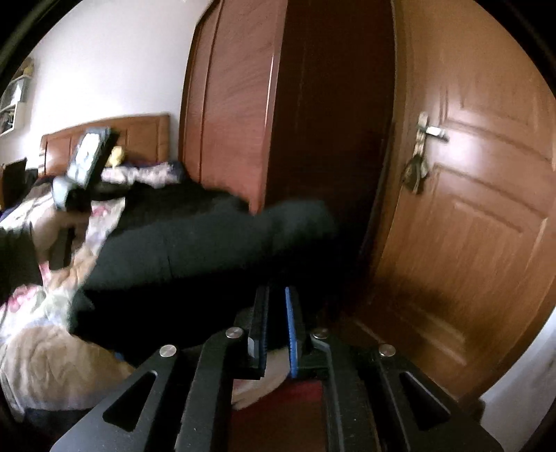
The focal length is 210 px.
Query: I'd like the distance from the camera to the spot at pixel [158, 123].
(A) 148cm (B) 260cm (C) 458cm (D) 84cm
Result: (A) 148cm
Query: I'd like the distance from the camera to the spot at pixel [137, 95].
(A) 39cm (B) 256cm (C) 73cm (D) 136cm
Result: (D) 136cm
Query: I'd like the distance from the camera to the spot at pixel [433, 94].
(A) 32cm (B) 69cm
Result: (A) 32cm
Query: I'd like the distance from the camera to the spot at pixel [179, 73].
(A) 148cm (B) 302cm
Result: (A) 148cm
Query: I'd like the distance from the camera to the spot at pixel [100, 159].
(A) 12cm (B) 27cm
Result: (B) 27cm
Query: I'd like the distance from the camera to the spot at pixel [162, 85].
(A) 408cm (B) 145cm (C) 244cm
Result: (B) 145cm
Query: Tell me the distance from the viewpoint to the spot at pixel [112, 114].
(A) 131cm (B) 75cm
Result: (A) 131cm
